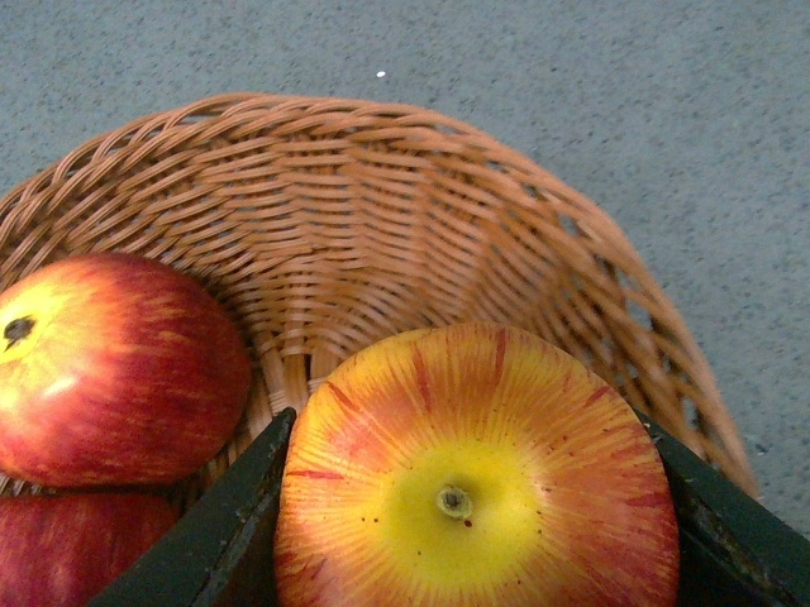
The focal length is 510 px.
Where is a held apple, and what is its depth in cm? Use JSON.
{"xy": [475, 486], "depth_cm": 7.0}
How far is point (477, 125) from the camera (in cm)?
23.4
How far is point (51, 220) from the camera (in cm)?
16.4
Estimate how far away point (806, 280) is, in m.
0.20
